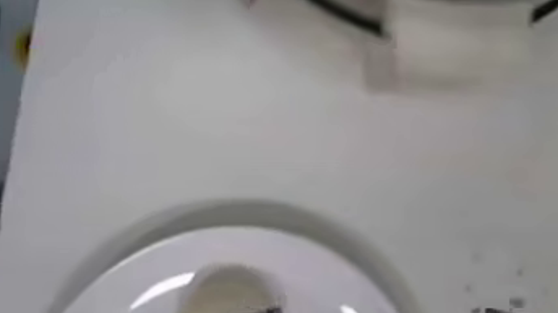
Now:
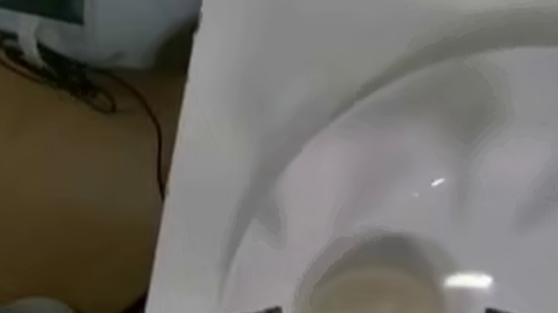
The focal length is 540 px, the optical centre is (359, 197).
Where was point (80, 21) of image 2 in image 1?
out of view
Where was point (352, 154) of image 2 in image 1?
[104, 304]
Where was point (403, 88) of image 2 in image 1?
[133, 260]
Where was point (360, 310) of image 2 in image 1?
out of view
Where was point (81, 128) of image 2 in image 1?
out of view
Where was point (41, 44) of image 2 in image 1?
out of view
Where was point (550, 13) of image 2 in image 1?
[233, 200]
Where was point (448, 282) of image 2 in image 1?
out of view
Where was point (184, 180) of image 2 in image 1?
out of view
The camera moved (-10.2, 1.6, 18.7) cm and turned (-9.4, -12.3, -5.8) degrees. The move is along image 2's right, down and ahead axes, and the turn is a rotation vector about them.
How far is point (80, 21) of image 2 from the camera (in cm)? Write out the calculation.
Same point in image 1: out of view, so can't triangulate
Depth by eye: about 81.4 cm
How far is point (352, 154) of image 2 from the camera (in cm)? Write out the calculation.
Same point in image 1: (104, 304)
Lens distortion: small
Without the rotation = (104, 304) rotated by (9.4, 12.3, 5.8) degrees = (233, 191)
Disparity in x = 233 - 352 = -119 px
Pixels from centre = 233 - 359 = -126 px
Depth = (focal length * move right - pixels from centre * move ahead) / disparity = (540 * (-10.2) - (-126) * 18.7) / (-119) = (-5508 - (-2356.2)) / (-119) = -3151.8 / (-119) = 26.5 cm
